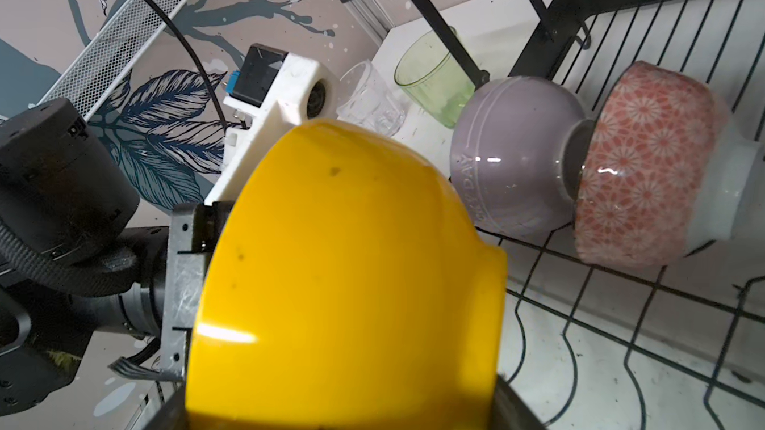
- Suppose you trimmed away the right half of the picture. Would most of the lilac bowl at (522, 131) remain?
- no
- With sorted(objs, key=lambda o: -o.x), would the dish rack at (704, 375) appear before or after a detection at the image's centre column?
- before
